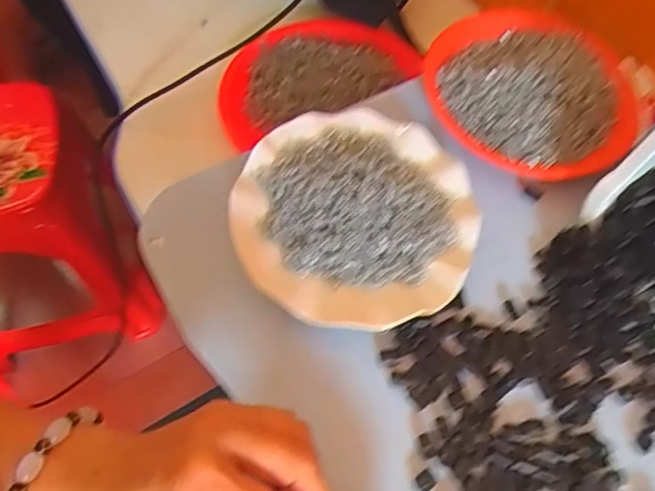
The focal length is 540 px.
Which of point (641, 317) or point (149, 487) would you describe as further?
point (641, 317)

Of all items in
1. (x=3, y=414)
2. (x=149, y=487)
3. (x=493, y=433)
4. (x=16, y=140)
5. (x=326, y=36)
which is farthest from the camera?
(x=16, y=140)

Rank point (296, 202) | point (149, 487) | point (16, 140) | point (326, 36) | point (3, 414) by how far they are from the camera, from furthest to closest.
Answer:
1. point (16, 140)
2. point (326, 36)
3. point (296, 202)
4. point (3, 414)
5. point (149, 487)

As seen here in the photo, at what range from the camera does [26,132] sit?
77.8cm

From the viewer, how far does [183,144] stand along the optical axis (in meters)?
0.568

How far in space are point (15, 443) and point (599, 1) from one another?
640 mm

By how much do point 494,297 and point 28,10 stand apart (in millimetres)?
1103

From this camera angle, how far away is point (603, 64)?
0.475 m

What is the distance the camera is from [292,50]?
570 millimetres

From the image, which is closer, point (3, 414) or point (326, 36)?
point (3, 414)

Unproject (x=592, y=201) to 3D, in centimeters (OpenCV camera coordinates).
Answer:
(20.0, -3.3, 39.6)

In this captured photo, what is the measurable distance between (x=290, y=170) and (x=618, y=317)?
0.879 feet

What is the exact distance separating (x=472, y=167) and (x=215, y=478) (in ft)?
1.042

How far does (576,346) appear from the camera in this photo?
38.9 cm

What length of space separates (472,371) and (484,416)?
30mm

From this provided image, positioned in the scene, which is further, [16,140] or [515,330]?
[16,140]

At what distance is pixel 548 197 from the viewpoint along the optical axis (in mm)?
443

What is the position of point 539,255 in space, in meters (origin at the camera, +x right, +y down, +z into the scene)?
(0.168, 0.007, 0.422)

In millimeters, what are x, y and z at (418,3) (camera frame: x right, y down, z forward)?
(105, -281, 606)

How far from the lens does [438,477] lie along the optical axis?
35.1 centimetres

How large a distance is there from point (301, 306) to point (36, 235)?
21.62 inches

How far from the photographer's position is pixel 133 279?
1.011 m

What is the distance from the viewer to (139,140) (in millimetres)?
561
